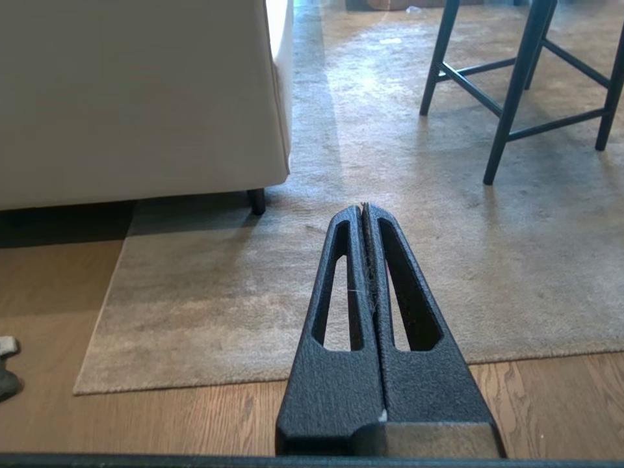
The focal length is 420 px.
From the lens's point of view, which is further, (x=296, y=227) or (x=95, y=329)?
(x=296, y=227)

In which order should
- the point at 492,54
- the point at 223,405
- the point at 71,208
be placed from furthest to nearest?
1. the point at 492,54
2. the point at 71,208
3. the point at 223,405

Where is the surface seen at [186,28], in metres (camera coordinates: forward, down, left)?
(0.696, -0.337, 0.206)

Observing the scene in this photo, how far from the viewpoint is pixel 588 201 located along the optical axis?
3.419ft

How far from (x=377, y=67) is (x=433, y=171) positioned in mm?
614

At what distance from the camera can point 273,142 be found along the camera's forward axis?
2.857 feet

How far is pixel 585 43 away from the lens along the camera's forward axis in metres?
1.593

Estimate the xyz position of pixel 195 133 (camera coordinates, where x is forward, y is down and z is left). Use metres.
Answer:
(0.846, -0.200, 0.233)

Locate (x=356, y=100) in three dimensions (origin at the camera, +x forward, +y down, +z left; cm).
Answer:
(142.9, -45.6, -15.3)

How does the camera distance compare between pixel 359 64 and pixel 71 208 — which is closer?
pixel 71 208

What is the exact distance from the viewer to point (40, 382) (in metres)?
0.852

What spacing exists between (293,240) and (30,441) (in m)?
0.640

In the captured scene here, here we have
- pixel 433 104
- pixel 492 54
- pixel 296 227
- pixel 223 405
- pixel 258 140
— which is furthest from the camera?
pixel 492 54

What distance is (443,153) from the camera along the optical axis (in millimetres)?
1214

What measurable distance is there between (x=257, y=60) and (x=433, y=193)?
591 mm

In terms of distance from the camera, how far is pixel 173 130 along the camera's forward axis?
839mm

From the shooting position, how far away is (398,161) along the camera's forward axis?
120.2 centimetres

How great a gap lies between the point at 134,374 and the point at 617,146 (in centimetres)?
139.0

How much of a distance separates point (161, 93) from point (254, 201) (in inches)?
14.75

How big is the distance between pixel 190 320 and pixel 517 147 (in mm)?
1012

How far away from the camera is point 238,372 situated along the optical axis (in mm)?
820

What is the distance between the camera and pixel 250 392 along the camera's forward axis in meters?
0.797

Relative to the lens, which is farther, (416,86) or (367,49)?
(367,49)
